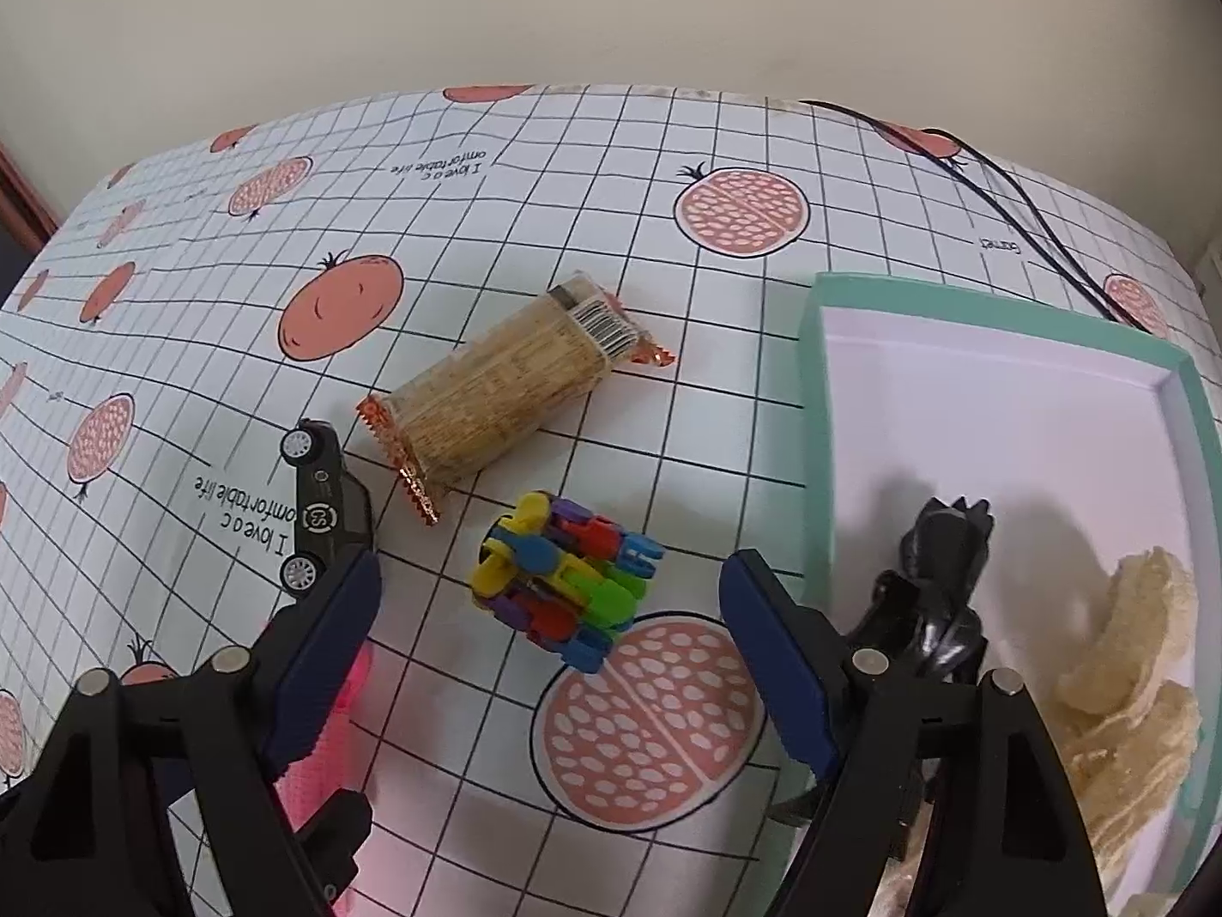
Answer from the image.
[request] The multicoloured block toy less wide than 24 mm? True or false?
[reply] false
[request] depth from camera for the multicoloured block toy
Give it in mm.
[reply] 120 mm
